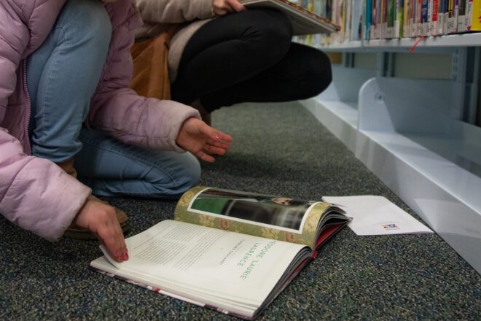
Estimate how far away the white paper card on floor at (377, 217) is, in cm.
83.4
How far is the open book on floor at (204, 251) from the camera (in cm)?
65.2
